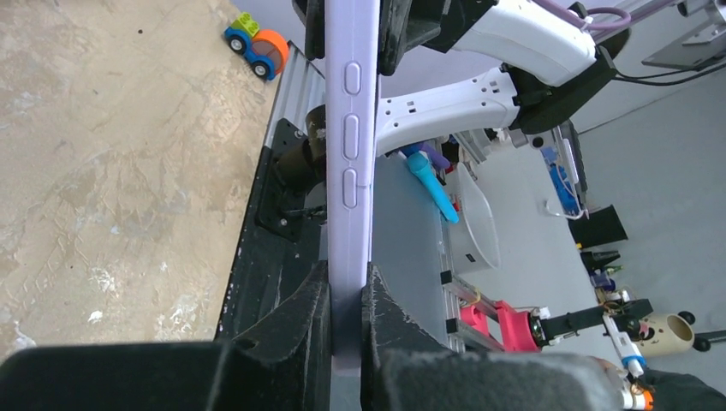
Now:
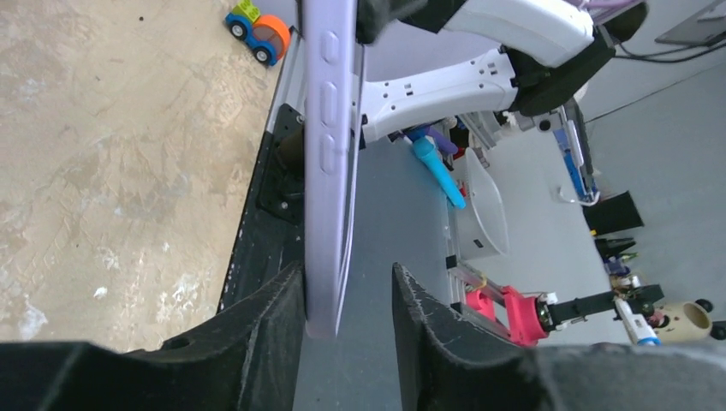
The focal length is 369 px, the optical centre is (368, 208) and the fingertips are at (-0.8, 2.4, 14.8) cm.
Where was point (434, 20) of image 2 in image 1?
[444, 41]
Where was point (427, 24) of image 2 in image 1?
[437, 44]
